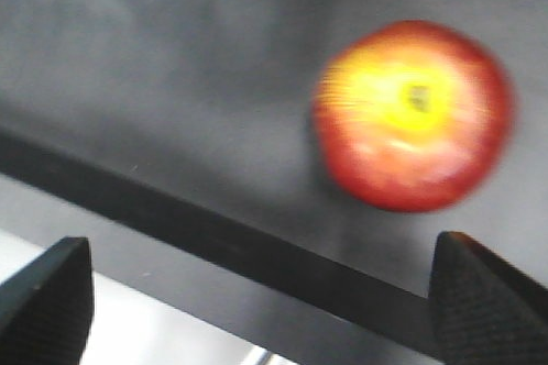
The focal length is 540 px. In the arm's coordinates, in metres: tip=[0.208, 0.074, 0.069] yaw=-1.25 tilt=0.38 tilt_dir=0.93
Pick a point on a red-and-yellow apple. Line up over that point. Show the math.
Red-and-yellow apple: at (413, 115)
Where the gripper would land: (324, 184)
Offset right in the picture ~ 0.036 m
Offset up in the picture ~ 0.035 m
Picture right, in the arm's axes = (cos(yaw), sin(yaw)) = (cos(-1.25), sin(-1.25)) = (0.315, -0.949)
Picture up, in the arm's axes = (-sin(yaw), cos(yaw)) = (0.949, 0.315)
Move = offset right * picture right + offset up * picture up = 0.036 * (0.315, -0.949) + 0.035 * (0.949, 0.315) = (0.045, -0.023) m
New position = tip + move = (0.208, 0.074) + (0.045, -0.023) = (0.253, 0.051) m
Length of the move = sqrt(0.045**2 + (-0.023)**2) = 0.051 m
Lined up to begin with (within 0.02 m)? 0.051 >= 0.02, so no
